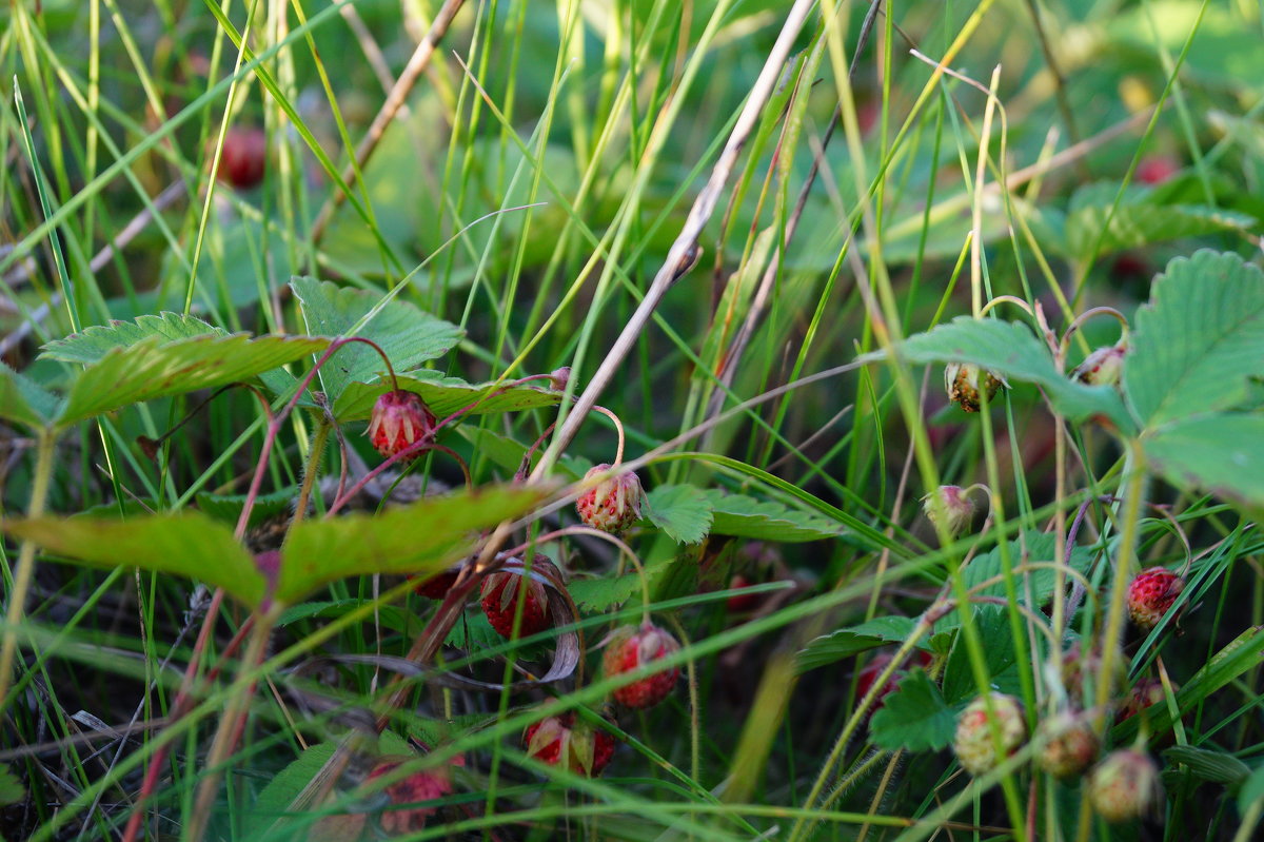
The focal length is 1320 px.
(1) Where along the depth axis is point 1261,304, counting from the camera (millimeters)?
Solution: 187 mm.
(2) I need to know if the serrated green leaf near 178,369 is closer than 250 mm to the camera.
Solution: Yes.
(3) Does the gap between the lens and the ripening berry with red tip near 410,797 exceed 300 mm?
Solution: No.
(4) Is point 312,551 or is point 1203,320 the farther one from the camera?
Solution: Point 1203,320.
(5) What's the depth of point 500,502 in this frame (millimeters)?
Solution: 160 mm.
